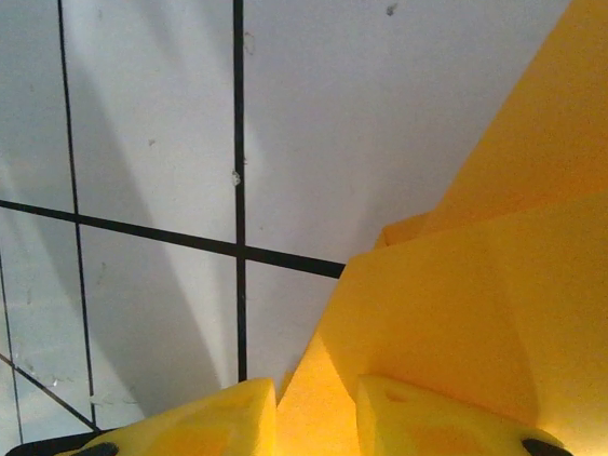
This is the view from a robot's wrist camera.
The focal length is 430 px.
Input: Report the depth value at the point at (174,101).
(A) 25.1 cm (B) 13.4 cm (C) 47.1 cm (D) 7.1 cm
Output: B
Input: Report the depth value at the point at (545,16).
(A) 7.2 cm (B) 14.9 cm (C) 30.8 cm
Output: A
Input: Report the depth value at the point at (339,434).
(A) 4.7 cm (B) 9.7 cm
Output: B
